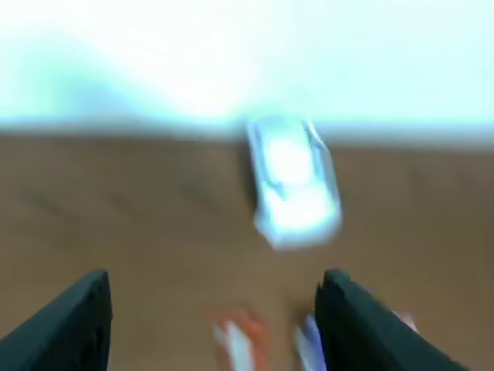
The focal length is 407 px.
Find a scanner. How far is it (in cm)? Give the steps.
Position in the image: (292, 176)
Opposite edges: (289, 117), (300, 245)
Span in the image = sqrt((300 - 289)^2 + (245 - 117)^2) = 128 px
Actual span: about 16.3 cm
Distance = focal length * actual span / span in the image = 407 * 16.3 / 128 = 51.8 cm
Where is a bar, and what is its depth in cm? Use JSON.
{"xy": [238, 340], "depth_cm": 43.4}
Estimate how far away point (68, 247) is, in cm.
45.3
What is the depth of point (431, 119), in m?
0.644
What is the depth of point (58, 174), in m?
0.499
